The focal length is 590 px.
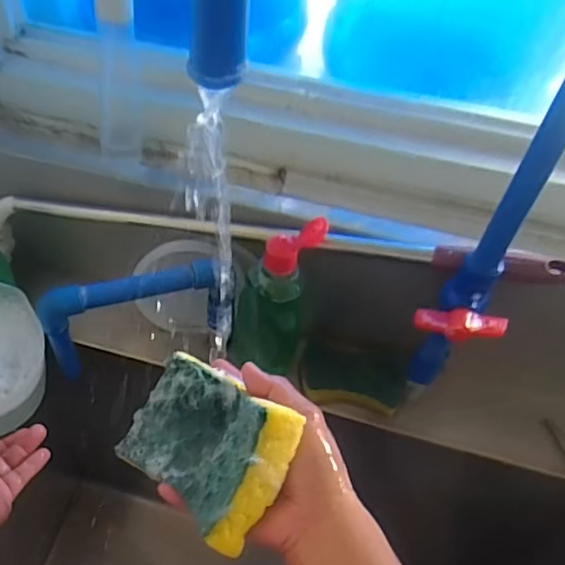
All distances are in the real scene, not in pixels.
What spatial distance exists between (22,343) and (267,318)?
24.0cm

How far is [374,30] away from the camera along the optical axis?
0.746 meters

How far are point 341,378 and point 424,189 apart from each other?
0.672ft

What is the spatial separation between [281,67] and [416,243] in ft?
1.035

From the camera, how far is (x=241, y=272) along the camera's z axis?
0.571 meters

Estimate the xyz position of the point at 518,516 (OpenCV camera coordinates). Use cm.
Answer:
(29.4, 29.6, 73.5)

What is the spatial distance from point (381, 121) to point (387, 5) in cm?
17.4

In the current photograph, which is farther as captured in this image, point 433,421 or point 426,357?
point 433,421

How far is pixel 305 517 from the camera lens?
347 mm

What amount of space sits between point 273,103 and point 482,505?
56.2cm

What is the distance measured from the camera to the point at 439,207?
0.627 meters

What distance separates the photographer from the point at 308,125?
2.039ft

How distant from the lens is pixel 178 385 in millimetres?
434

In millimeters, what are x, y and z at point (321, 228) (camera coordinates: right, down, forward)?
(28, -36, 516)

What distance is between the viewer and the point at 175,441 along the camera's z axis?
1.360 ft

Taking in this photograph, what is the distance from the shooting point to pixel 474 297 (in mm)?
500

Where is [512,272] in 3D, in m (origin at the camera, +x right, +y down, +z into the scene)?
(0.182, 0.002, 0.531)

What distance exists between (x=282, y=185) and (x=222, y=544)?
0.378 meters

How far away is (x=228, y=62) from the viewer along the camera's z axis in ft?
0.745
